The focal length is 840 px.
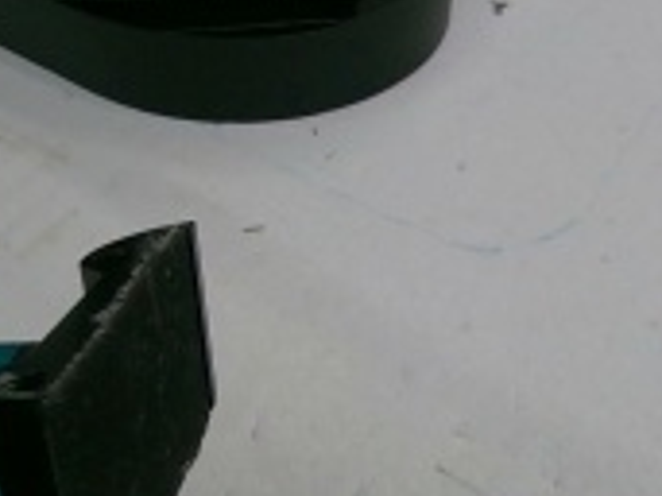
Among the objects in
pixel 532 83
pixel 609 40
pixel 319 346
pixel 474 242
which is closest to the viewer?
pixel 319 346

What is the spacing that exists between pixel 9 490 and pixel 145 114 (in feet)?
0.712

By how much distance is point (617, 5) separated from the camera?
1.080 feet

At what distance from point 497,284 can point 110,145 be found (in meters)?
0.125

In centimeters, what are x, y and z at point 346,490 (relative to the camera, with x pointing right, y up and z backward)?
(0.4, -5.3, -18.1)

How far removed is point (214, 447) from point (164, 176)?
9.6cm

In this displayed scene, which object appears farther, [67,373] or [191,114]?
[191,114]

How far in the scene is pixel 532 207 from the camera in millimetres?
246

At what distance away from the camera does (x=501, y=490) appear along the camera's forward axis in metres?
0.180

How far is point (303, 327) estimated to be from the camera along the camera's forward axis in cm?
21.4

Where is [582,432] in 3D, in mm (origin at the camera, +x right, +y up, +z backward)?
(59, -43, -190)

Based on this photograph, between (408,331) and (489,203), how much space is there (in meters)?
0.055

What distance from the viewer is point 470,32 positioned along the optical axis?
313 mm

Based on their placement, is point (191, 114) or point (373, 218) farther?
point (191, 114)

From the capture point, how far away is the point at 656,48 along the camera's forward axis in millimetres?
307

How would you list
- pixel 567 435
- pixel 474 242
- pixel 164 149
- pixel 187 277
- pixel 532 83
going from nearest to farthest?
1. pixel 187 277
2. pixel 567 435
3. pixel 474 242
4. pixel 164 149
5. pixel 532 83

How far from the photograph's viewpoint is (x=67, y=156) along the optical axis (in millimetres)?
263

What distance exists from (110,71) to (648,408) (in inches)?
7.43

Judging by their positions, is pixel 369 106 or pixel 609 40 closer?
pixel 369 106

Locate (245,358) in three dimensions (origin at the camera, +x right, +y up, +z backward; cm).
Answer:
(-2.0, -2.7, -20.8)

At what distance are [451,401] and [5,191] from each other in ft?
0.463

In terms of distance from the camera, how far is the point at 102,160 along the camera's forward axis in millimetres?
262

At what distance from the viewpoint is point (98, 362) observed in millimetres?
80
